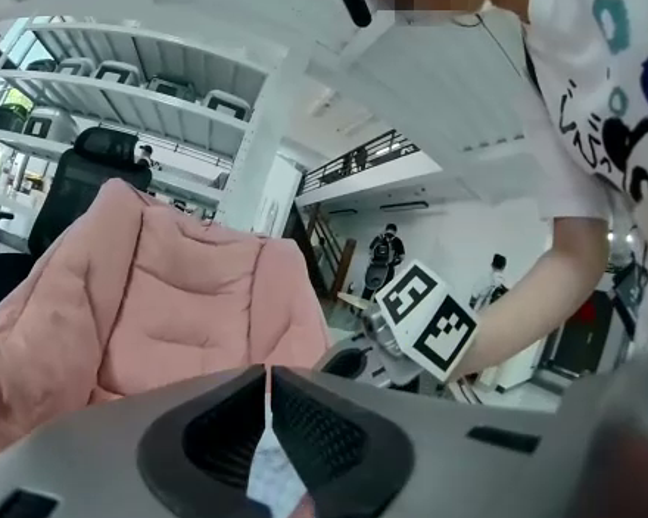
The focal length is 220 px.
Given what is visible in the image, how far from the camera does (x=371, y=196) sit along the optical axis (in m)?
5.079

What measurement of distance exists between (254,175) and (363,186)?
11.278ft

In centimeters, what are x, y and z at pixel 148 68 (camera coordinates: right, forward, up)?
(-118.1, 98.2, 144.4)

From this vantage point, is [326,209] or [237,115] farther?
[326,209]

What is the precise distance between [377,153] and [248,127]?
4.395 m

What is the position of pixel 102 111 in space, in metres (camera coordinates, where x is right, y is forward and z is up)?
(-1.474, 0.882, 1.087)

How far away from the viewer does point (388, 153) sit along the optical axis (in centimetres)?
437.1

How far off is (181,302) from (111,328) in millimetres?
184

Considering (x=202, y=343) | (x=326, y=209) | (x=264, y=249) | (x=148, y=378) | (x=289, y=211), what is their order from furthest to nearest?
(x=326, y=209)
(x=289, y=211)
(x=264, y=249)
(x=202, y=343)
(x=148, y=378)

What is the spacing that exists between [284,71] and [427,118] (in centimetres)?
180.2

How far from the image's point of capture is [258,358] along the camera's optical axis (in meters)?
0.520

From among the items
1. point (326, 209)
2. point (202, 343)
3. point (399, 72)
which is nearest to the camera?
point (202, 343)

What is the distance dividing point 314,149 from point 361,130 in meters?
1.791

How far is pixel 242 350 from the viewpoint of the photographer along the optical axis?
51.8 cm

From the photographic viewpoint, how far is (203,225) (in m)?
0.578

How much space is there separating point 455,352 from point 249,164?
1.691 m

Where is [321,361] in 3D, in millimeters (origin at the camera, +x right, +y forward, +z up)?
(1, 268, -128)

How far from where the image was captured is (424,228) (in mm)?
4503

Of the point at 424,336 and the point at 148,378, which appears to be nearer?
the point at 424,336

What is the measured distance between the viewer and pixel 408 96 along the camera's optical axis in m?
2.191

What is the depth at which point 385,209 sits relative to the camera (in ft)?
17.381

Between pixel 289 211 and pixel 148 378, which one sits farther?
pixel 289 211

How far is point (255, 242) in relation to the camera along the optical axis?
69.3 cm
